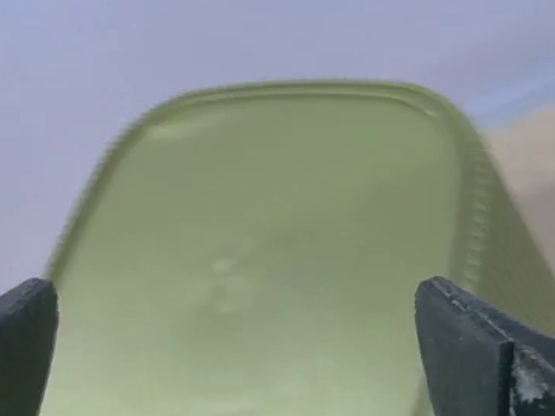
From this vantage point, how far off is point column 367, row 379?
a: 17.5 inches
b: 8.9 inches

b: 8.9 inches

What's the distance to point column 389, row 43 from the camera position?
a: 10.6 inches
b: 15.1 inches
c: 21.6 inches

c: 21.6 inches

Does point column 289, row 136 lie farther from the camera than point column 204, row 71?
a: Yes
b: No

b: No

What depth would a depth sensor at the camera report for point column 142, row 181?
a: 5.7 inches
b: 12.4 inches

b: 12.4 inches

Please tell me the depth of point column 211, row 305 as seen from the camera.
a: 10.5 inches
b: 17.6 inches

a: 10.5 inches

